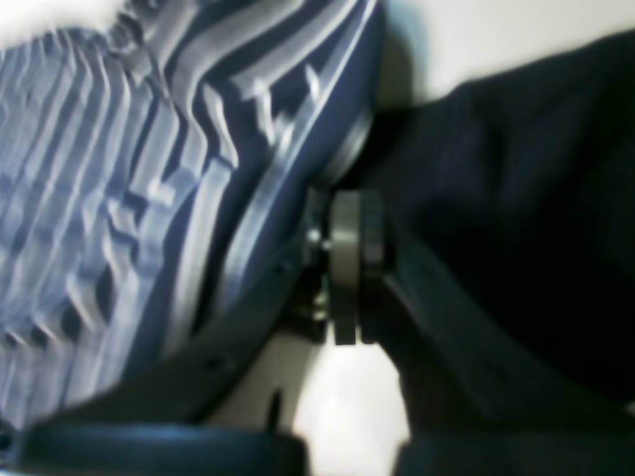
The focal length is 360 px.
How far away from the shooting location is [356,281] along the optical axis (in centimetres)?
9.1

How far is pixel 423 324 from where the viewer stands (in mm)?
66

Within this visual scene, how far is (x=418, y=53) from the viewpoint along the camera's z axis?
0.172 metres

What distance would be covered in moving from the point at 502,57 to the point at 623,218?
9.0 centimetres

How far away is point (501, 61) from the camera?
154mm

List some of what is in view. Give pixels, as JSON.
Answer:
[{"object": "plain dark garment", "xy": [576, 218]}]

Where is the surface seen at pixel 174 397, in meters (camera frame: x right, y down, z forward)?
(-0.020, 0.022, 0.053)

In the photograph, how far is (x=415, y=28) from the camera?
0.175 metres

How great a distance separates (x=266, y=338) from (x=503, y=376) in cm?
3.9

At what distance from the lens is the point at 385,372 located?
0.158 meters

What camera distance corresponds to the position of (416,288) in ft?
0.243

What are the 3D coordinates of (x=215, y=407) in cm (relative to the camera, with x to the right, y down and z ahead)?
(-1.4, 2.3, 5.2)

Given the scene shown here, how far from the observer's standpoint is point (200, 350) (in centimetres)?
6.3
